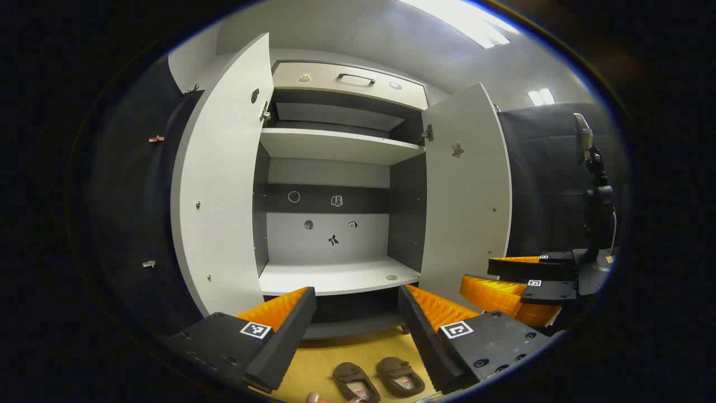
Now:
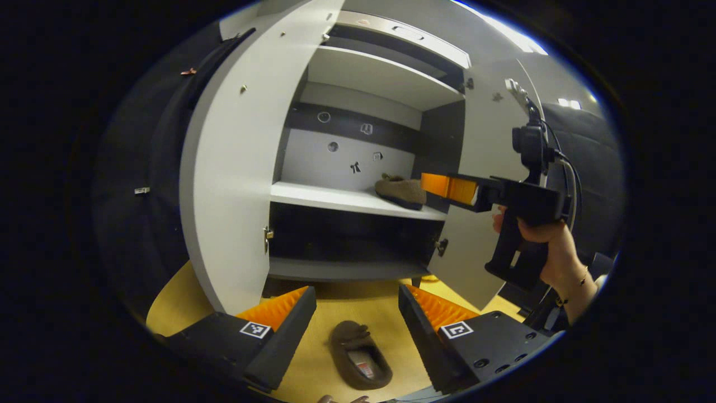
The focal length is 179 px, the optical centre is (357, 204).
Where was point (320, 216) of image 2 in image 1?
hidden
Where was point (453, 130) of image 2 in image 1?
[419, 190]
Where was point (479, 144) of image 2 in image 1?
[443, 208]
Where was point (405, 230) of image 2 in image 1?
hidden
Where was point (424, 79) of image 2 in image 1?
[379, 143]
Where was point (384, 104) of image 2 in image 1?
[348, 169]
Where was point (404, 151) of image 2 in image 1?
[377, 214]
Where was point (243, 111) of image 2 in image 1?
[218, 282]
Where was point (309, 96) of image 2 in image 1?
[275, 175]
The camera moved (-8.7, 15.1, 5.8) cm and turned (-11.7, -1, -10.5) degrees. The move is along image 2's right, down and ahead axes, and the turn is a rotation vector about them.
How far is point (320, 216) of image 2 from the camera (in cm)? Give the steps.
Same point in image 1: hidden, so can't triangulate
Estimated depth ≈ 63.6 cm
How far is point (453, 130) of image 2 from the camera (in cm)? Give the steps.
Same point in image 1: (419, 190)
Lens distortion: too large to triangulate
Estimated depth ≈ 48.1 cm
